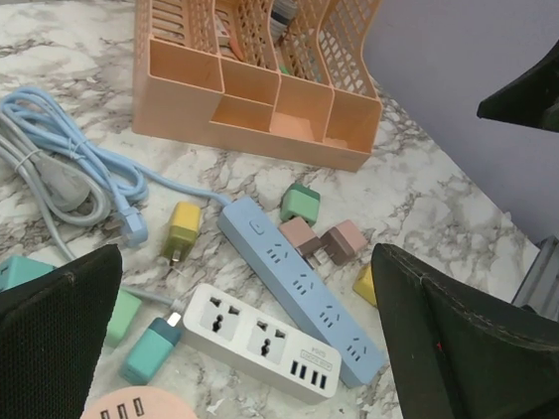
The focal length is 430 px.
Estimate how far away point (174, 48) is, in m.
0.48
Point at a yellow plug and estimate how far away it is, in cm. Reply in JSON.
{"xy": [183, 226], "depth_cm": 41.2}
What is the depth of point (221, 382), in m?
0.39
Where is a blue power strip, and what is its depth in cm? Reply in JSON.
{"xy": [301, 286], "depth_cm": 44.9}
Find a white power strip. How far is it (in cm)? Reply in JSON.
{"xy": [259, 339], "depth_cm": 39.3}
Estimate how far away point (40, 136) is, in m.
0.42
